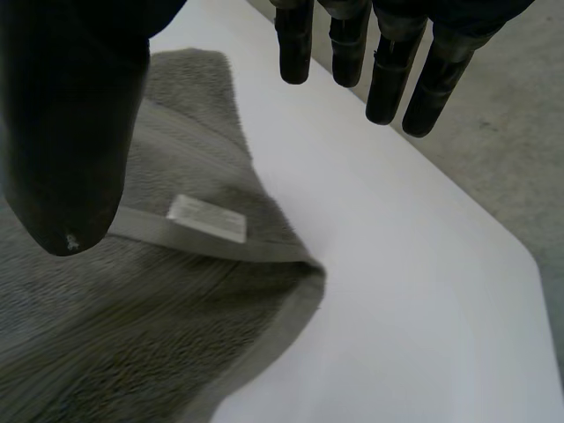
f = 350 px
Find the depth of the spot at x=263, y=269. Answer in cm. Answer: roughly 25.2 centimetres
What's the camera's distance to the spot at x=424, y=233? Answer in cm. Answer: roughly 45.3 centimetres
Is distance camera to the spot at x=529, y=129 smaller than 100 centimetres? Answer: yes
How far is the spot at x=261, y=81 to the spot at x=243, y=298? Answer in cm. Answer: roughly 35.6 centimetres
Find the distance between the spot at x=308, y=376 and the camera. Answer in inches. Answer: roughly 9.2 inches
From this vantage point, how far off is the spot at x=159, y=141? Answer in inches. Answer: roughly 9.9 inches
